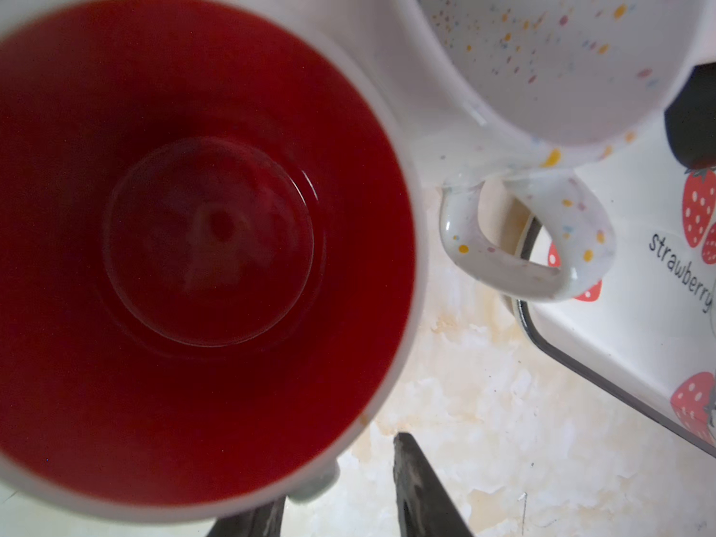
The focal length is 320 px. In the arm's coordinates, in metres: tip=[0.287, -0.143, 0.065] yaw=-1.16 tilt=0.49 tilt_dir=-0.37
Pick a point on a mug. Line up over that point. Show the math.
Mug: pixel (155, 250)
Going straight down, the gripper lands at: (289, 378)
Error right in the image ≈ -0.050 m
Error up in the image ≈ 0.056 m
Image right, in the arm's axes = (cos(yaw), sin(yaw)) = (cos(-1.16), sin(-1.16)) = (0.399, -0.917)
Image up, in the arm's axes = (-sin(yaw), cos(yaw)) = (0.917, 0.399)
Move = error right × image right + error up × image up = -0.050 × (0.399, -0.917) + 0.056 × (0.917, 0.399) = (0.031, 0.068) m
Target = tip + move = (0.287, -0.143) + (0.031, 0.068) = (0.318, -0.075) m
Distance to move = √(0.031² + 0.068²) = 0.075 m
Already lined up (within 0.02 m)? 0.075 ≥ 0.02, so no
